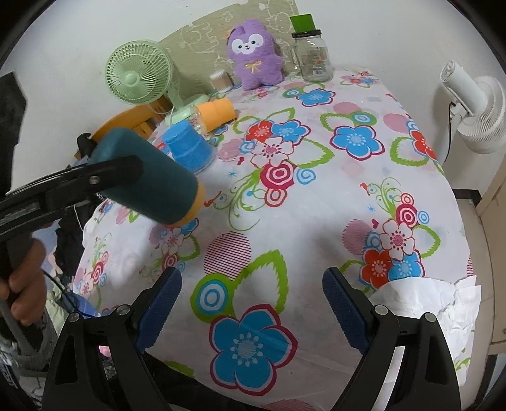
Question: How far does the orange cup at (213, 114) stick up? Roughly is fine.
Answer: Its top is 6 cm up.

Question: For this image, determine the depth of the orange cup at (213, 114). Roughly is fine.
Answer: 35 cm or so.

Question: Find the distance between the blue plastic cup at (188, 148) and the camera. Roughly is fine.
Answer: That's 28 cm.

